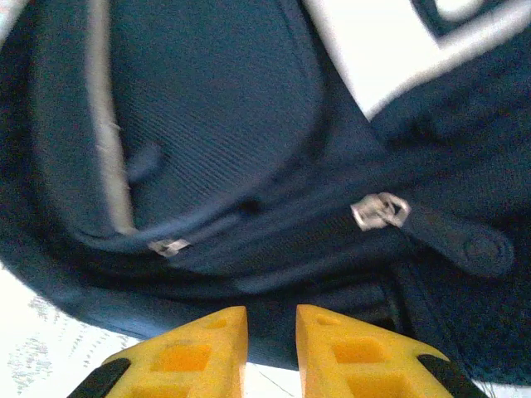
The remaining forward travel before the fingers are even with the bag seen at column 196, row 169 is 6.2 centimeters.
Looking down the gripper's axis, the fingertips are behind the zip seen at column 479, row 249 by 0.6 centimeters.
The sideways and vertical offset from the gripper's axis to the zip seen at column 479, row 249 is 5.9 centimeters right and 2.1 centimeters up.
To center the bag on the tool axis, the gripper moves 3.1 centimeters left and 2.4 centimeters up.
